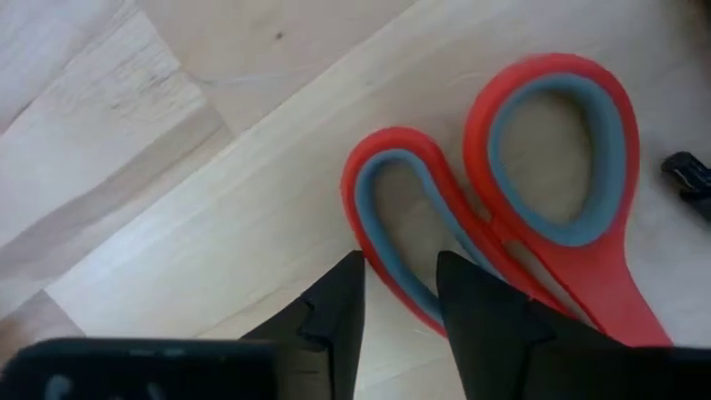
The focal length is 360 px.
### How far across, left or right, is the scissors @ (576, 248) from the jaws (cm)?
right by 4.6

